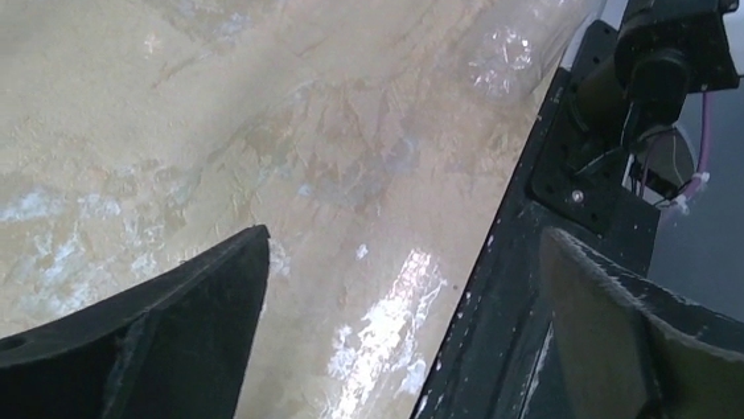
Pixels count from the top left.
<question>To close the horizontal gap between the bottle located at column 518, row 40 and the gripper by moving only the gripper, should it be shifted right or left?</question>
<answer>Right.</answer>
<question>From the wrist camera's view, if the gripper slides left, is it moving away from or toward the bottle located at column 518, row 40?</question>
<answer>Away from.</answer>
